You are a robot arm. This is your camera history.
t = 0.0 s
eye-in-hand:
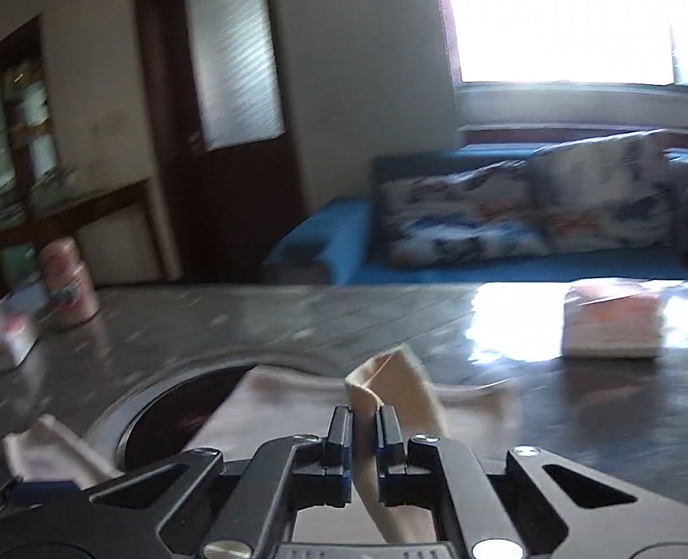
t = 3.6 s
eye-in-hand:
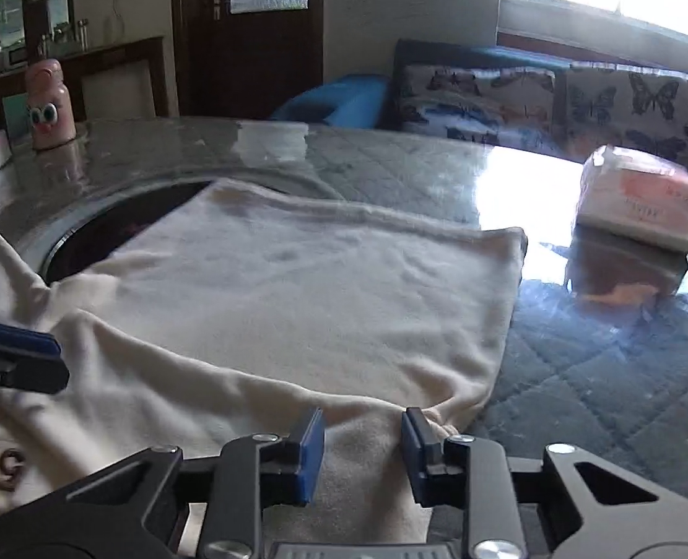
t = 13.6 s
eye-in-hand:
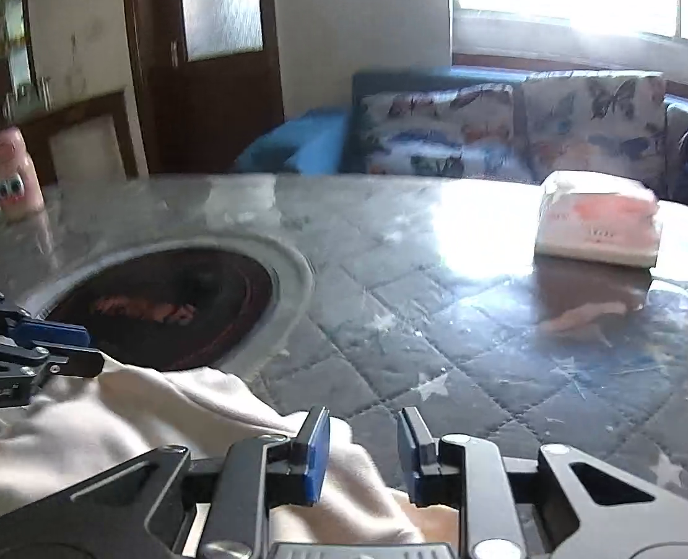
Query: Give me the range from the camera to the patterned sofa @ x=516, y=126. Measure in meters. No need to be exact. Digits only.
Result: 1.7
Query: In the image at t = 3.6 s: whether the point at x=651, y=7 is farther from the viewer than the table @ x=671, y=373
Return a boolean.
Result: true
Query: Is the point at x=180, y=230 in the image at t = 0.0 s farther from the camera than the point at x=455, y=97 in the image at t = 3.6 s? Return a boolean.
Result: true
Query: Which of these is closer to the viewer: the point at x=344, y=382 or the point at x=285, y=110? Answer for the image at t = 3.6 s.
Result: point at x=344, y=382
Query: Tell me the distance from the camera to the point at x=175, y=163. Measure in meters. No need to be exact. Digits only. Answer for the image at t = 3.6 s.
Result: 0.5
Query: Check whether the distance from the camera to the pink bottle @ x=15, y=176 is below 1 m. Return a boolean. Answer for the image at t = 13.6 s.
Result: true
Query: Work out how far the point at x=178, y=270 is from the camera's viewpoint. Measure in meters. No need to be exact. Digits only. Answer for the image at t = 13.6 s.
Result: 0.4
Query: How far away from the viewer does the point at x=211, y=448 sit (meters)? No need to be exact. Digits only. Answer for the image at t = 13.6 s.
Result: 0.2
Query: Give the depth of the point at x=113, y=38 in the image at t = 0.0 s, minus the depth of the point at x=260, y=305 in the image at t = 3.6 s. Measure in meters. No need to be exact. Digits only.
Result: 1.9
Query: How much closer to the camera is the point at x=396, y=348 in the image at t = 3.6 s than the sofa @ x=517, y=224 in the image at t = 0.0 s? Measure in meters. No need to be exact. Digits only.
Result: 1.5
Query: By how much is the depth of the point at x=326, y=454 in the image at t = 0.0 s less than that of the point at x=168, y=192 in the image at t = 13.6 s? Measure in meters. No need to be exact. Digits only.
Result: 0.5
